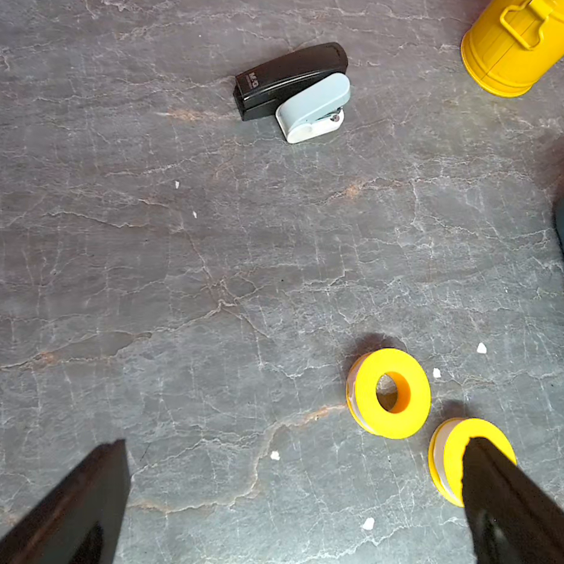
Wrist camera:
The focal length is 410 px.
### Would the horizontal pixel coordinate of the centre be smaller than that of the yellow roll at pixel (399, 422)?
yes

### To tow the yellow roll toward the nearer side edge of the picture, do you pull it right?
yes

